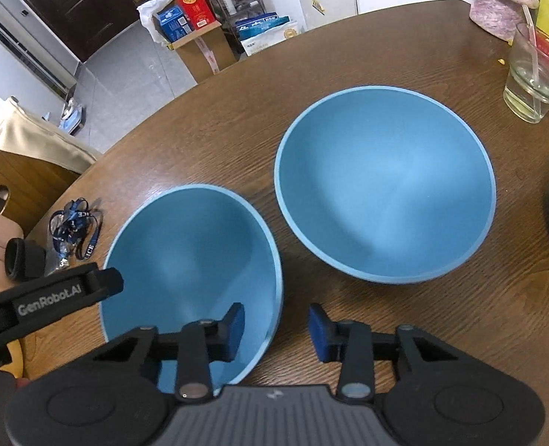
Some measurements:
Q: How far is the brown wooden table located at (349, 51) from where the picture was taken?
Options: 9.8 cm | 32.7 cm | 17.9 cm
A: 32.7 cm
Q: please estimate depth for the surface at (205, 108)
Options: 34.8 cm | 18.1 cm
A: 34.8 cm
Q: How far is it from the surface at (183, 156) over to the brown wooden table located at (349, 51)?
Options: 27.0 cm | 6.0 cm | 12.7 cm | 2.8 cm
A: 27.0 cm
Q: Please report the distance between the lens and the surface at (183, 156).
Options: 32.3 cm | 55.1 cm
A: 32.3 cm
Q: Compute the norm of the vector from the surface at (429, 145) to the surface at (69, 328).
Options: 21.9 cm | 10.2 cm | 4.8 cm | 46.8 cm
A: 46.8 cm
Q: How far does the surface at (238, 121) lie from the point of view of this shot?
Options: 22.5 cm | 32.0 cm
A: 32.0 cm
